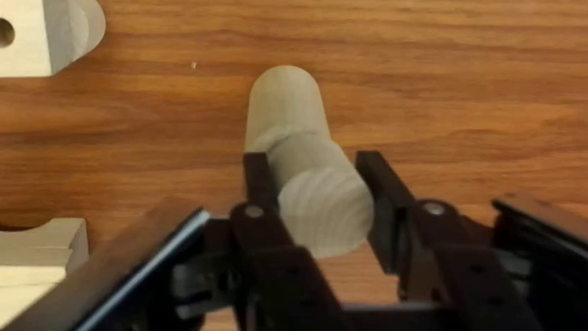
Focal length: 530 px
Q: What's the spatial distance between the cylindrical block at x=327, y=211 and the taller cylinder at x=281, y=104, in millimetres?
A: Approximately 56 millimetres.
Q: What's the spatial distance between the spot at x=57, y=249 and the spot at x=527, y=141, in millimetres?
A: Approximately 217 millimetres.
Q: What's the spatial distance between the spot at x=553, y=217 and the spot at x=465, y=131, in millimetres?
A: Approximately 129 millimetres.
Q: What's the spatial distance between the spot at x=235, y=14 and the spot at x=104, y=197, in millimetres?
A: Approximately 107 millimetres.
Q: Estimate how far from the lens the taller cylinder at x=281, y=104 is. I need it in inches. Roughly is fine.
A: 8 inches, roughly.
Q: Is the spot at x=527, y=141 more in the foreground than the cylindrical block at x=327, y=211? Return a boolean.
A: False
